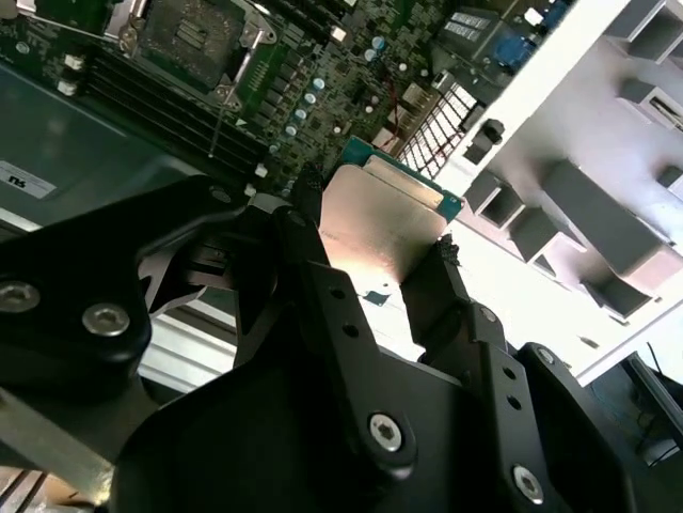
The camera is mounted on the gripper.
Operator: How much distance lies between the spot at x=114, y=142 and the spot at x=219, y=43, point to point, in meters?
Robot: 0.116 meters
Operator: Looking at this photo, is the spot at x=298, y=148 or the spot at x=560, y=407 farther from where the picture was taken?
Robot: the spot at x=298, y=148
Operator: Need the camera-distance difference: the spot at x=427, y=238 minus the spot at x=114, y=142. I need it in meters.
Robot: -0.183 meters
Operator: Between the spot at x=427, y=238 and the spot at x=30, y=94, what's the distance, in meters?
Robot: 0.326 meters
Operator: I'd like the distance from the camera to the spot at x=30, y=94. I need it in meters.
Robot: 0.310 meters
